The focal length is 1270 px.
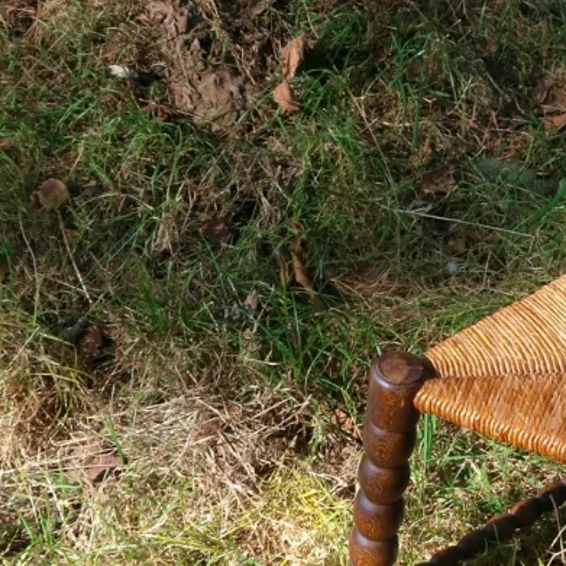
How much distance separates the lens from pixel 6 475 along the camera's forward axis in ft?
8.56

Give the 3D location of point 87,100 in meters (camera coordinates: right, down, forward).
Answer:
(-0.47, -0.44, 3.07)

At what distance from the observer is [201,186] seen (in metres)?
2.99

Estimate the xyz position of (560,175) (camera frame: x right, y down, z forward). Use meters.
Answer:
(0.70, -0.27, 3.13)

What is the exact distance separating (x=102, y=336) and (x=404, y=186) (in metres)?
0.80

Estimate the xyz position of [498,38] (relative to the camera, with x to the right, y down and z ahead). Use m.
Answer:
(0.58, -0.66, 3.39)

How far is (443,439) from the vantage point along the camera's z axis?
2.63 m

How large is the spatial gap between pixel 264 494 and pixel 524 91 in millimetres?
1378

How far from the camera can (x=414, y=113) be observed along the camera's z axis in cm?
314

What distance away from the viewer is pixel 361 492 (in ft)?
6.90

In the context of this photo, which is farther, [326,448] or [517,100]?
[517,100]

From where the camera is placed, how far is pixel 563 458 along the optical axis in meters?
1.89

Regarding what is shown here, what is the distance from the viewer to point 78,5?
312 centimetres

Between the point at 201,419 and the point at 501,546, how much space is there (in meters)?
0.66

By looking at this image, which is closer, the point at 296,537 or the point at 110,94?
the point at 296,537

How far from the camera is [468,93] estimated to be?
3208 mm

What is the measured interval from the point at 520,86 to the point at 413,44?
0.32m

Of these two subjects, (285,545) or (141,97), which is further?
(141,97)

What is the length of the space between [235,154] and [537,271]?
0.77m

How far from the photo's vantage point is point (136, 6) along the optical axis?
3.15 m

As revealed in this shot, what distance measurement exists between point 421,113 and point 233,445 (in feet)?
3.43
